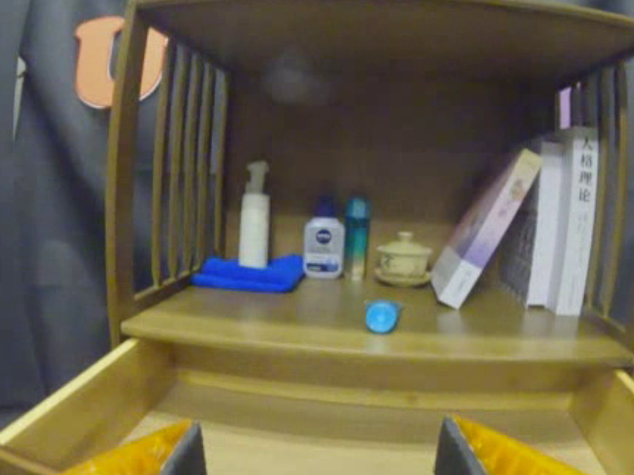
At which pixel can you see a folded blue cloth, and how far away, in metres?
(249, 274), 0.628 metres

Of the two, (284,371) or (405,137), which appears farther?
(405,137)

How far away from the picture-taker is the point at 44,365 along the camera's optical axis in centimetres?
115.1

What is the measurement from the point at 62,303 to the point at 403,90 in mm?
1042

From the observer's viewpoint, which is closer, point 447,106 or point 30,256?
point 447,106

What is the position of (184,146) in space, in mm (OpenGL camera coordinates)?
(-177, 140, -607)

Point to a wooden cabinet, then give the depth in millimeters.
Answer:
(392, 44), 561 millimeters

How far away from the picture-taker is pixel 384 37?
1.745ft

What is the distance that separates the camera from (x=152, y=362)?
1.550 ft

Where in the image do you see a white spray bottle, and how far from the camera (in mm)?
[253, 215], 723 mm

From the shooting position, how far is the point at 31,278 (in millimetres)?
1107

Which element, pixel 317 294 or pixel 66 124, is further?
pixel 66 124

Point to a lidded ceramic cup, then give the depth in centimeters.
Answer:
(402, 261), 66.0 centimeters

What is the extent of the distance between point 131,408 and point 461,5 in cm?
57.5

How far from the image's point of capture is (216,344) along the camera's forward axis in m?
0.43

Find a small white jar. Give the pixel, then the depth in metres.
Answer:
(322, 247), 0.709 metres

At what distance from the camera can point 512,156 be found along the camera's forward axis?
585 millimetres

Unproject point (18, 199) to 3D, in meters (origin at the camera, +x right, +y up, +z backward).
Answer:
(-0.792, 0.117, -1.069)

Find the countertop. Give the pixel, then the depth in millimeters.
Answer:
(512, 334), 454 millimeters

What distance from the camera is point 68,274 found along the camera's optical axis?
3.721 ft

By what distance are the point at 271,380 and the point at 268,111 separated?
48.8 centimetres

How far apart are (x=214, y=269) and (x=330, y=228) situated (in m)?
0.19

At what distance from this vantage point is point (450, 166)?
72.3 centimetres
